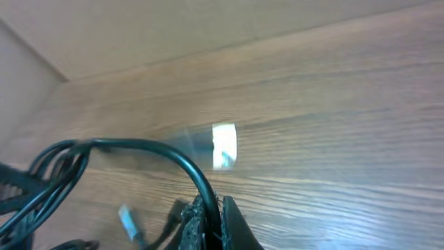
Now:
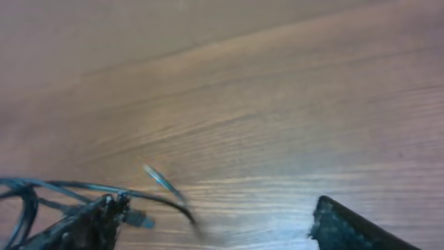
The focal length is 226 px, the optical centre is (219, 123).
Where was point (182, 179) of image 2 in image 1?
[238, 172]
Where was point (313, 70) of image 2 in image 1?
[389, 70]
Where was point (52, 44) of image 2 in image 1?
[123, 35]
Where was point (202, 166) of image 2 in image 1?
[258, 161]
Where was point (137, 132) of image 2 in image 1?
[194, 122]
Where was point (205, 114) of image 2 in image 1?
[263, 109]
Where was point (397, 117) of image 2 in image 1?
out of view
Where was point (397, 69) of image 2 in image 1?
out of view
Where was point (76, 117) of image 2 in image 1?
[139, 103]
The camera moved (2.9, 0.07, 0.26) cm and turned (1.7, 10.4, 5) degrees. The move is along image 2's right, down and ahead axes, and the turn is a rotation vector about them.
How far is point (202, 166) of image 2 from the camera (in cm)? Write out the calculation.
In image 1: (258, 161)
Lens distortion: small
Without the rotation = (258, 161) rotated by (-1.7, -10.4, -5) degrees = (220, 166)
Parallax in x = 220 − 202 = 18 px
Pixels from centre = 220 − 219 = 1 px
Depth = (focal length × move right − pixels from centre × move ahead) ÷ parallax = (226 × 2.9 − 1 × 0.26) ÷ 18 = (655.4 − 0.26) ÷ 18 = 655.14 ÷ 18 = 36.4 cm
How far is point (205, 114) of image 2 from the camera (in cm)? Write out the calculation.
In image 1: (263, 109)
Lens distortion: small
Without the rotation = (263, 109) rotated by (-1.7, -10.4, -5) degrees = (220, 114)
Parallax in x = 220 − 205 = 15 px
Pixels from centre = 220 − 219 = 1 px
Depth = (focal length × move right − pixels from centre × move ahead) ÷ parallax = (226 × 2.9 − 1 × 0.26) ÷ 15 = (655.4 − 0.26) ÷ 15 = 655.14 ÷ 15 = 43.7 cm
